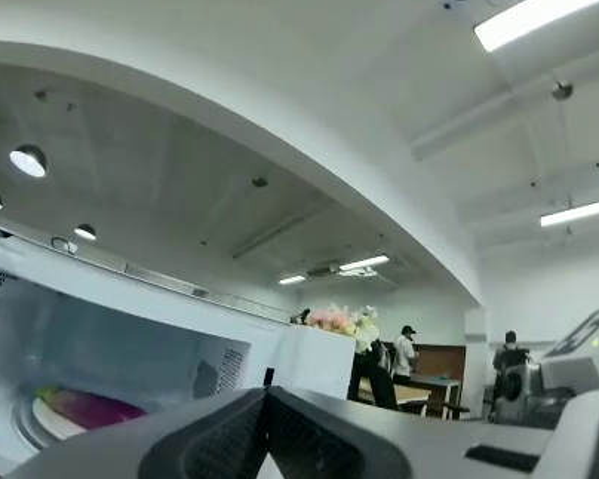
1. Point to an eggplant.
<97, 410>
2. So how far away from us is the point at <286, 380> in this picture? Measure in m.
In camera coordinates, the point at <286, 380> has a depth of 0.222m.
